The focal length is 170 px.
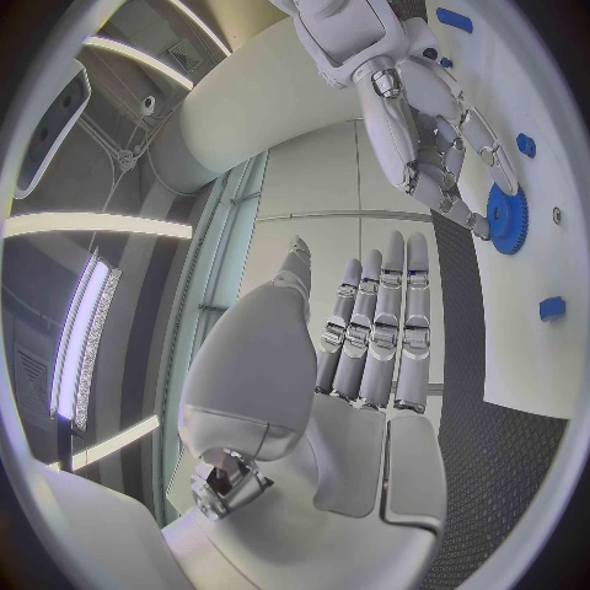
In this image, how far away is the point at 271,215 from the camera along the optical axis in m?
1.221

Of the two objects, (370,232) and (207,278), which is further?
(207,278)

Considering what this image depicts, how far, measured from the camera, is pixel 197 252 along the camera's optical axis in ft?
5.456

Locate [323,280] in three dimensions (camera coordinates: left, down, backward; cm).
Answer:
(-15.4, -7.5, -98.2)

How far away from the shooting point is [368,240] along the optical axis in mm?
930

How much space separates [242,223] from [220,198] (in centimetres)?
40.7

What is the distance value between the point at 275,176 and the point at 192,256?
1.089 meters

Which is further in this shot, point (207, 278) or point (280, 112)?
point (207, 278)

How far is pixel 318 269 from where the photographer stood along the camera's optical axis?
1007 mm

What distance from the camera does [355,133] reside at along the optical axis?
3.555 ft

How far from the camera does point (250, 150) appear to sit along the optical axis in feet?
3.873

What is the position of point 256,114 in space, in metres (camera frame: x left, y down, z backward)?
(0.296, -1.040, -0.904)

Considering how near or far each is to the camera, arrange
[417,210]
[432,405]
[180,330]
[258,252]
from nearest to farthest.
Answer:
[432,405] → [417,210] → [258,252] → [180,330]

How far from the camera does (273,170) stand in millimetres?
1313

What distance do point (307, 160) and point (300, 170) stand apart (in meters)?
0.098

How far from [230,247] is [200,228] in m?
0.398

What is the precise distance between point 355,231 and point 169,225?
1438 millimetres

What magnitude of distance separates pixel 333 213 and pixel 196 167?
4.327 feet

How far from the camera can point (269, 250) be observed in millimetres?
1168

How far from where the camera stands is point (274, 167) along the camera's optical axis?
131.2 cm

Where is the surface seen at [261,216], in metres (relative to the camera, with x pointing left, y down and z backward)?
(0.291, -0.508, -1.257)

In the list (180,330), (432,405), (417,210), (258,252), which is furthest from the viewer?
(180,330)

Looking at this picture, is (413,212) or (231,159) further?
(231,159)
